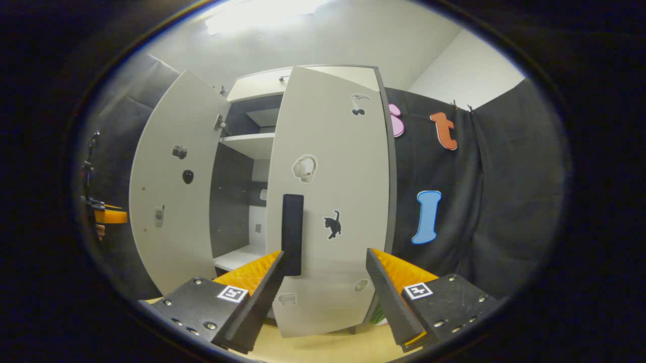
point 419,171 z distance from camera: 0.74 meters
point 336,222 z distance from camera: 0.31 meters
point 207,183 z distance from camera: 0.40 meters
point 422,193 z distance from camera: 0.73 meters
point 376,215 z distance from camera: 0.34 meters
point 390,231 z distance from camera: 0.34 meters
